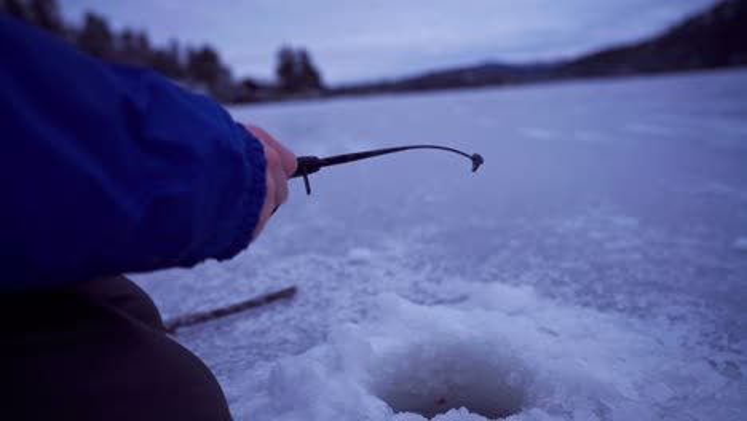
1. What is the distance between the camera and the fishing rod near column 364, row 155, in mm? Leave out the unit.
629
